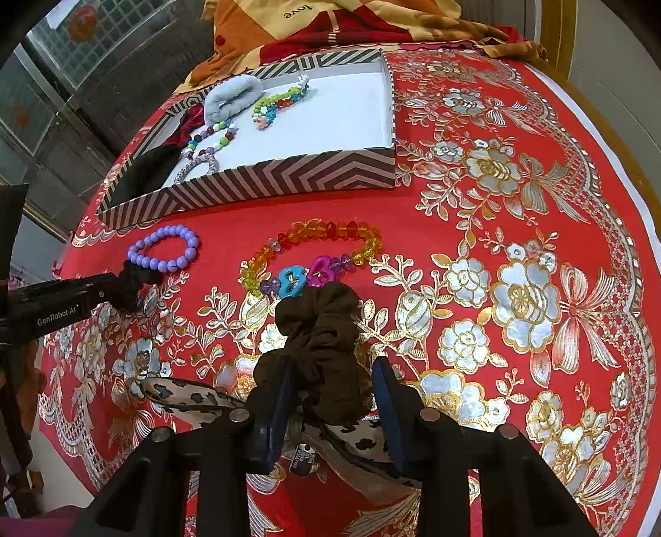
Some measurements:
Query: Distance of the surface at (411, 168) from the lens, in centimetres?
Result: About 18.3 centimetres.
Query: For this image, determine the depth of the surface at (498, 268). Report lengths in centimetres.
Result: About 13.4 centimetres.
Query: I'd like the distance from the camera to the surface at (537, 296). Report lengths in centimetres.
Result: About 12.0 centimetres.
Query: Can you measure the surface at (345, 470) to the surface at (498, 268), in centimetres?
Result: About 13.6 centimetres.
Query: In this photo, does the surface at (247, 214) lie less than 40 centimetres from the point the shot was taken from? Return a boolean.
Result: True
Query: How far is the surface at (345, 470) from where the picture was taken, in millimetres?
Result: About 96 millimetres.
